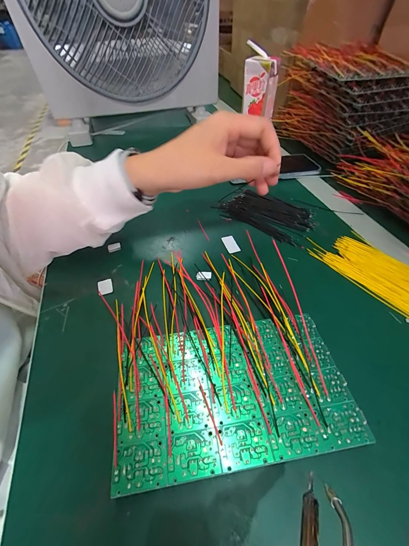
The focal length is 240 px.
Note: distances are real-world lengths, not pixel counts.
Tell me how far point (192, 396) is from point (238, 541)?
0.271ft

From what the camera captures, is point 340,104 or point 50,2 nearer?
point 340,104

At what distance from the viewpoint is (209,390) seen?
18.6cm

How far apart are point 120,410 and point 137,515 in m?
0.061

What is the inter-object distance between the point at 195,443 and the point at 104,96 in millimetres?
610

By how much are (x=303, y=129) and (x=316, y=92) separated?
0.211 feet

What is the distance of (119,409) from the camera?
0.177m

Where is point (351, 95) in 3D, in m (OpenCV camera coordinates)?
(0.211, -0.254, 0.343)

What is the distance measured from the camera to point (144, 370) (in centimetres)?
19.5

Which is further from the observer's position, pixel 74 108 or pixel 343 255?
pixel 74 108

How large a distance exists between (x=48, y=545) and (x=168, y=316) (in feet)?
0.523

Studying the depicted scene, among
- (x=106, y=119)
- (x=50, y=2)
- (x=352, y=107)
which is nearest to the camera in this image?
(x=352, y=107)

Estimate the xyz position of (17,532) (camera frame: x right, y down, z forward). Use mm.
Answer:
(-114, 158, 145)

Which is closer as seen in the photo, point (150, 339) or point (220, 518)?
point (220, 518)

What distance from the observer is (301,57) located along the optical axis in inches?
15.24

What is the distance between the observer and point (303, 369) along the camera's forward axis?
0.191 meters

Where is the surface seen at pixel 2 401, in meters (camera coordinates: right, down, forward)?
(-0.162, 0.103, 0.192)

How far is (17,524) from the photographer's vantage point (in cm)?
14.7

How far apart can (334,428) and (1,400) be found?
25.3cm

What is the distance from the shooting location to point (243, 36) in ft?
2.260

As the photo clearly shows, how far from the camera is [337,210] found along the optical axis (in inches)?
13.78

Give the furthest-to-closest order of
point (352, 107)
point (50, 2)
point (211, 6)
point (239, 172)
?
point (211, 6)
point (50, 2)
point (352, 107)
point (239, 172)

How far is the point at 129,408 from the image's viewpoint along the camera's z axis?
17.7 cm
